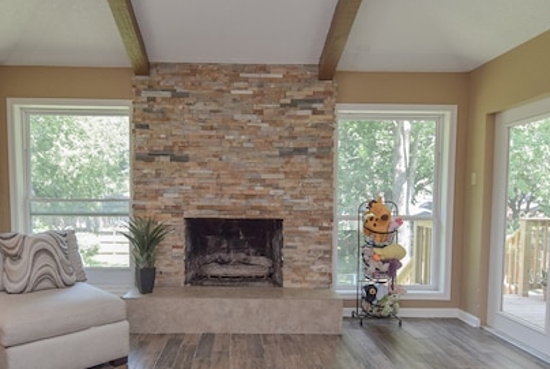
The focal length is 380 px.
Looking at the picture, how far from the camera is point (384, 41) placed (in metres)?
3.86

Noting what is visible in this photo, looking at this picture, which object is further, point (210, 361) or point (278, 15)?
point (278, 15)

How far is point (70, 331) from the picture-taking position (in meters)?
2.45

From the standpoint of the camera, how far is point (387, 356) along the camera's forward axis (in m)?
3.12

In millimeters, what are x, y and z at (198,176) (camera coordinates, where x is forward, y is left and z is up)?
(3938, 806, 78)

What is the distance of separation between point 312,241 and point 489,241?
1.71 m

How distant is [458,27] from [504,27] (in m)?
0.35

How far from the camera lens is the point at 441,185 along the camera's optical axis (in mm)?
4360

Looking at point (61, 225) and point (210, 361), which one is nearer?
point (210, 361)

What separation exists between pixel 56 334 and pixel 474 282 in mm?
3842

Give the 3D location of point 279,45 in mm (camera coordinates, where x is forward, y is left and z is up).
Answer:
(3806, -27, 1312)

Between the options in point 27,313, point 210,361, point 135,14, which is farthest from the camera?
point 135,14

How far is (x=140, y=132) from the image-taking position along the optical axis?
387 centimetres

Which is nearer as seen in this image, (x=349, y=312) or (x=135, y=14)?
(x=135, y=14)

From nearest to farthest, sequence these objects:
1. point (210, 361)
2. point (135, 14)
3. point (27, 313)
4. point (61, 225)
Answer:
1. point (27, 313)
2. point (210, 361)
3. point (135, 14)
4. point (61, 225)

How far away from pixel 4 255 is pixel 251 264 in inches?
94.3

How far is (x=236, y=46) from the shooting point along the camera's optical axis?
3.80 meters

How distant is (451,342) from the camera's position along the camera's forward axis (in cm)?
349

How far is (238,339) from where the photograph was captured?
10.9 ft

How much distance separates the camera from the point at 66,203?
13.0ft

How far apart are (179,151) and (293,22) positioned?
1.62 meters

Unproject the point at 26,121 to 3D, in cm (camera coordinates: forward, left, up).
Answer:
(390, 263, 66)

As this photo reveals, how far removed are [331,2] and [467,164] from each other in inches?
86.4
